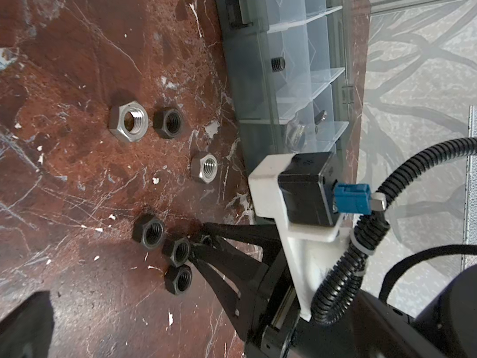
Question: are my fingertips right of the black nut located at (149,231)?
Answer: Yes

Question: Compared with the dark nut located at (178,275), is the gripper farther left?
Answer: No

